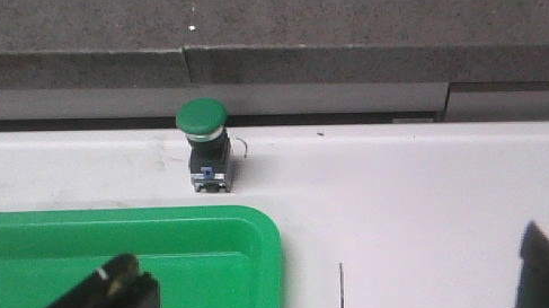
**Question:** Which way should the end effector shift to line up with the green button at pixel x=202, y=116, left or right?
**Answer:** I'd say left.

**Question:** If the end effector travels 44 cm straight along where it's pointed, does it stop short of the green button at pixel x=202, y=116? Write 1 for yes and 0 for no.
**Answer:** 0

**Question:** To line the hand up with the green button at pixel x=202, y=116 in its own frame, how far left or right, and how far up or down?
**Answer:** It's 9.6 cm to the left and 6.1 cm down in the gripper's frame.

